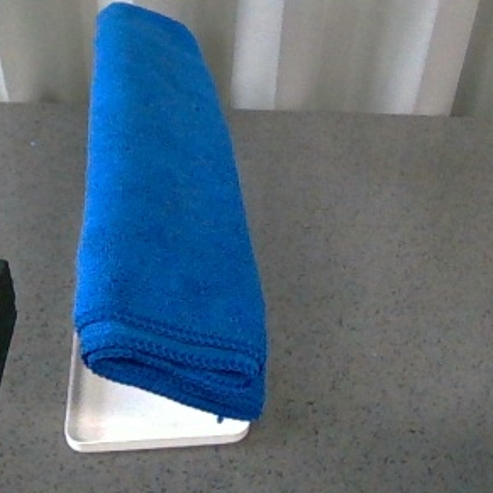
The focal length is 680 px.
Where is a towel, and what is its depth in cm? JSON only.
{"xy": [170, 224], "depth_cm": 33.8}
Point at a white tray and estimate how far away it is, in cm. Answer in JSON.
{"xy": [136, 419], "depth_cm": 39.2}
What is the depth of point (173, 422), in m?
0.39
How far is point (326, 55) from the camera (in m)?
0.73
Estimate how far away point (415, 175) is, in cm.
64.1
